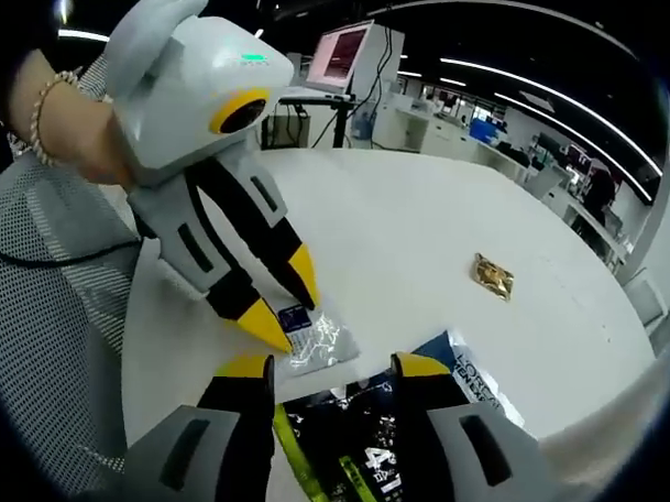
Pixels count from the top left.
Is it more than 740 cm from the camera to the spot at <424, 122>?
No
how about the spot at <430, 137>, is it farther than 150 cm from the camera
Yes
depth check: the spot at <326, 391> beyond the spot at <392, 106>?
No
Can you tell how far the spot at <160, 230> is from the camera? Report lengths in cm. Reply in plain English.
It's roughly 8.7 cm from the lens.
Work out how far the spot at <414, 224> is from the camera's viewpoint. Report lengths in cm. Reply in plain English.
The camera is 30.7 cm from the spot at <414, 224>.
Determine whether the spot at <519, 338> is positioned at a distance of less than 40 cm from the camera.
Yes
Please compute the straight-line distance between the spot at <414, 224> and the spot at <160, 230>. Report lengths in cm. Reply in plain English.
I get 29.3 cm.
